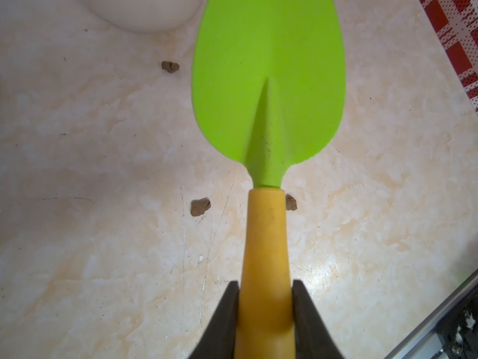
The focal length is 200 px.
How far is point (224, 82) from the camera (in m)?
0.092
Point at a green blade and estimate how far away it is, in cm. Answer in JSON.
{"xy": [268, 80], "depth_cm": 9.3}
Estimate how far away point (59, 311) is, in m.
0.219
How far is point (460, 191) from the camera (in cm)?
38.6
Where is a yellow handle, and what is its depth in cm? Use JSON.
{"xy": [266, 333], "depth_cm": 7.2}
